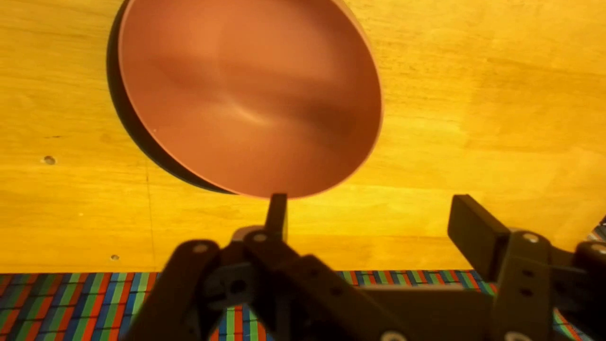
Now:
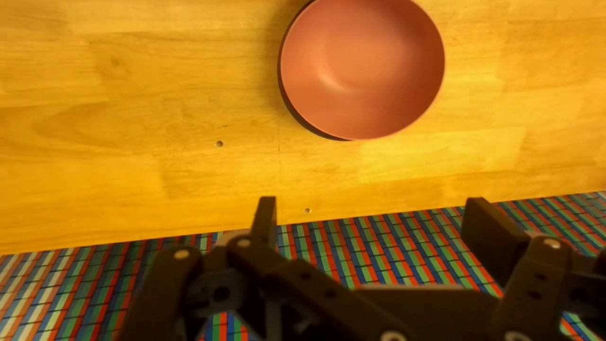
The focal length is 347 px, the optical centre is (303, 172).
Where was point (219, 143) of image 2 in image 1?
[49, 159]
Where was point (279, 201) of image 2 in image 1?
[151, 243]
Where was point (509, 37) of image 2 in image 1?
[485, 79]
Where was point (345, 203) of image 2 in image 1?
hidden
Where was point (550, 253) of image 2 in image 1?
on the gripper
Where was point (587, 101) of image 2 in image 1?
[561, 172]
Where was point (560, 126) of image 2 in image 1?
[525, 196]
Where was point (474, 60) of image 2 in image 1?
[435, 102]
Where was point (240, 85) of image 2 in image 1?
[78, 80]
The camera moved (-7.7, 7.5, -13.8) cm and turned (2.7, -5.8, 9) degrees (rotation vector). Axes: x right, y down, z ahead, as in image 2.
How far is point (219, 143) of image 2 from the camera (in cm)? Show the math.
In image 1: (49, 159)
Lens distortion: small
Without the rotation = (49, 159) rotated by (-2.7, 5.8, -9) degrees = (101, 210)
Parallax in x = 101 − 219 = -118 px
Pixels from centre = 101 − 303 = -202 px
Depth = (focal length × move right − pixels from centre × move ahead) / parallax = (347 × (-7.7) − (-202) × (-13.8)) / (-118) = (-2671.9 − 2787.6) / (-118) = -5459.5 / (-118) = 46.3 cm
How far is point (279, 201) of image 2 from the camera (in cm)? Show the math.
In image 1: (151, 243)
Lens distortion: small
Without the rotation = (151, 243) rotated by (-2.7, 5.8, -9) degrees = (203, 277)
Parallax in x = 203 − 279 = -76 px
Pixels from centre = 203 − 303 = -100 px
Depth = (focal length × move right − pixels from centre × move ahead) / parallax = (347 × (-7.7) − (-100) × (-13.8)) / (-76) = (-2671.9 − 1380) / (-76) = -4051.9 / (-76) = 53.3 cm
